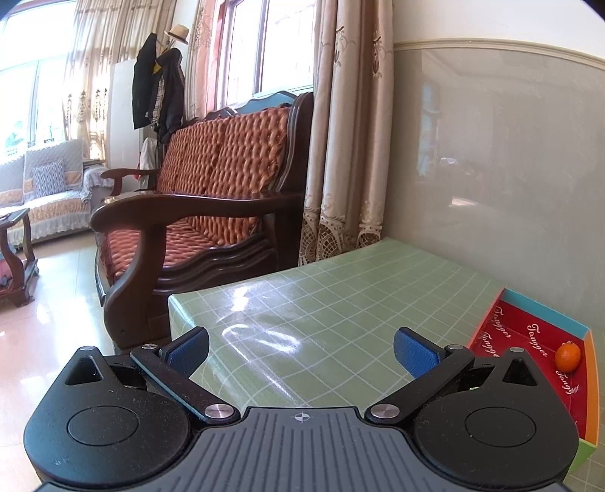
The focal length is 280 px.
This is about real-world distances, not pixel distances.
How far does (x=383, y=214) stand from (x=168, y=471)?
729 millimetres

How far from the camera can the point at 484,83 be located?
0.445m

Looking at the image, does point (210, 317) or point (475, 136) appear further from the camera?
point (475, 136)

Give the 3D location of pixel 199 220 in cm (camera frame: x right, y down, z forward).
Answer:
(-45.9, -18.6, 120.3)

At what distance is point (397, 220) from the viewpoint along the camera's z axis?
716mm

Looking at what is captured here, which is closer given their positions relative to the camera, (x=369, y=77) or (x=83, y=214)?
(x=369, y=77)

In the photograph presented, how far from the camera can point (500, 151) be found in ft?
1.539

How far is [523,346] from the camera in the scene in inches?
11.63

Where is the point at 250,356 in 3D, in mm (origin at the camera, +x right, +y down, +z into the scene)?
(-54, 98, 279)

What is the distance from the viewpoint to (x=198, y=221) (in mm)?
1214

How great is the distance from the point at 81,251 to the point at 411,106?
7.089 ft

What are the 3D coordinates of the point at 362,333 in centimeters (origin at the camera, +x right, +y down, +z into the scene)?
(7.4, 8.8, 33.0)

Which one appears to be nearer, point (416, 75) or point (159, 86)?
point (416, 75)

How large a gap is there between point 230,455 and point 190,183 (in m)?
1.461

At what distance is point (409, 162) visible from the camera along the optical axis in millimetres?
656

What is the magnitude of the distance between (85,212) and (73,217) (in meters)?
0.127

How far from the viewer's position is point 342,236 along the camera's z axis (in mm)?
715

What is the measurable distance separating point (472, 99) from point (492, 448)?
27.53 inches

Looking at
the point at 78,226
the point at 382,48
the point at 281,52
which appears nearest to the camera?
the point at 382,48

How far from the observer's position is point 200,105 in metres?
1.564

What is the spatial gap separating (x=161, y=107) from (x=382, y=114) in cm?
181.4

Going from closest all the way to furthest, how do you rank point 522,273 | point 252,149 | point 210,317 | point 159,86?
point 210,317 → point 522,273 → point 252,149 → point 159,86

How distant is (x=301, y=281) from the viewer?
44.2 cm
